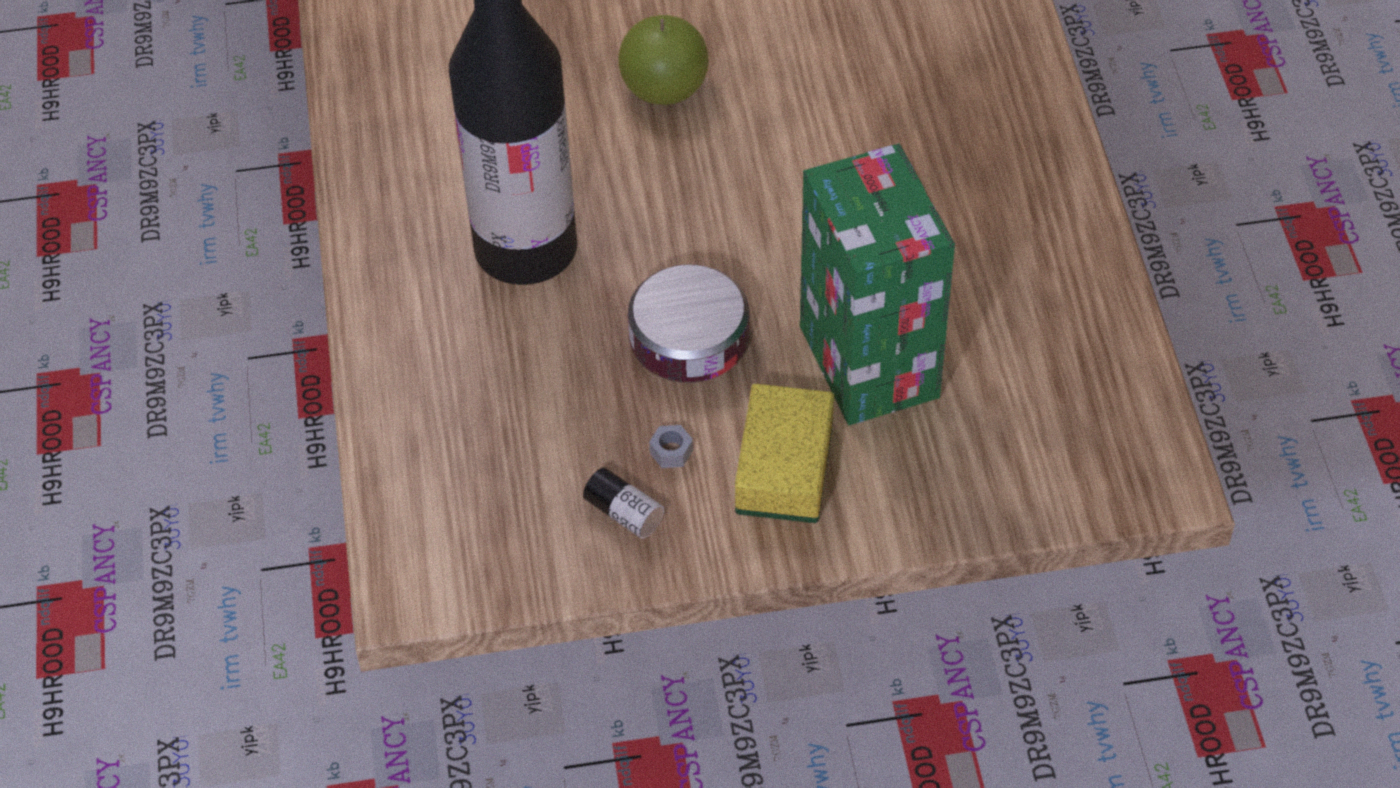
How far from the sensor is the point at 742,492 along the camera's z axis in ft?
5.42

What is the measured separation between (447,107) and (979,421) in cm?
49.0

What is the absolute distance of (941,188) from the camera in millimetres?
1848

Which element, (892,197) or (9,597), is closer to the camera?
(892,197)

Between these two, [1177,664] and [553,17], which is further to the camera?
[1177,664]

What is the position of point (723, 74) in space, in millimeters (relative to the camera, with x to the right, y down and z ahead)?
(18, -246, 1922)

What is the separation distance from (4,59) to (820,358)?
142.6 cm

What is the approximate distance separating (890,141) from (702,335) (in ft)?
0.84

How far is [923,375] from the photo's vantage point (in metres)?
1.70

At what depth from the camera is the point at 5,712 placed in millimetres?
2308

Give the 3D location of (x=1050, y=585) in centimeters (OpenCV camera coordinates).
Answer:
(33.3, 18.2, 237.0)

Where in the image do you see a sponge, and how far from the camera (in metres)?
(784, 453), 1.663 metres

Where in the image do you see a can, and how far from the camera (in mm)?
(689, 323), 1731 mm

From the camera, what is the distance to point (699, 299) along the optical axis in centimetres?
174.4

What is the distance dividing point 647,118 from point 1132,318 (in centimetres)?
40.0

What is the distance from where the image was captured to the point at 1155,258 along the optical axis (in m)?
2.61

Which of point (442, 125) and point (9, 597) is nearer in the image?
point (442, 125)

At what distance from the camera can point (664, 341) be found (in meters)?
1.72

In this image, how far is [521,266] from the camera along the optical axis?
5.850 ft
